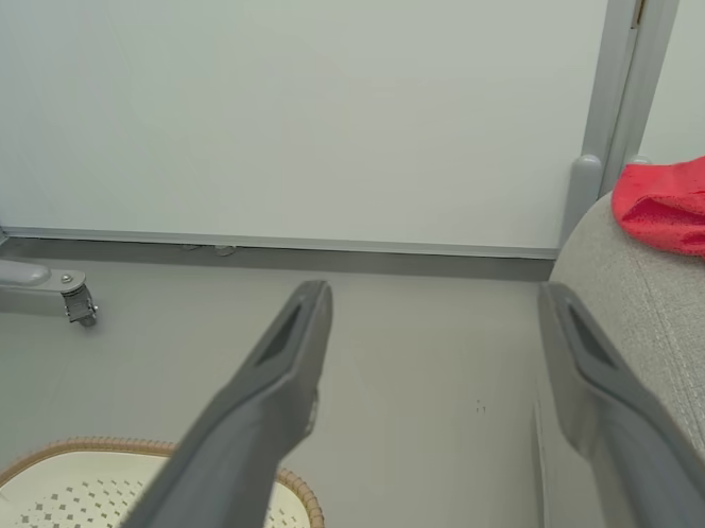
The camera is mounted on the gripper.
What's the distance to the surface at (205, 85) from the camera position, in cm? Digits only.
71.8
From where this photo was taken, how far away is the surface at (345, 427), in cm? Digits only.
64.2
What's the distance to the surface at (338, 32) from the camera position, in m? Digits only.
0.641
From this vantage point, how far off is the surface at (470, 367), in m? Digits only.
0.691
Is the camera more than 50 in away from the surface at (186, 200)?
no
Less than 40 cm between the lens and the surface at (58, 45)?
no
